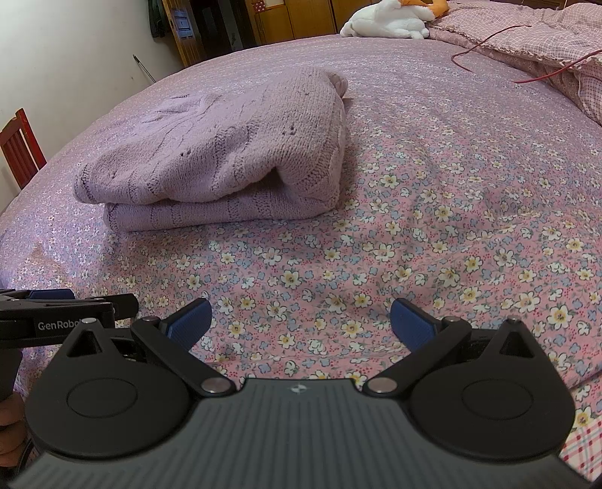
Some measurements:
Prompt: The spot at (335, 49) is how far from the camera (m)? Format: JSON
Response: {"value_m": 0.808}

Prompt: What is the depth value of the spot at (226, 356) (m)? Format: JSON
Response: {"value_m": 0.173}

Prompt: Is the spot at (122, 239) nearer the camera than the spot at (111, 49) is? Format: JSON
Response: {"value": true}

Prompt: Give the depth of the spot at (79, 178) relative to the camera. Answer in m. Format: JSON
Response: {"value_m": 0.214}

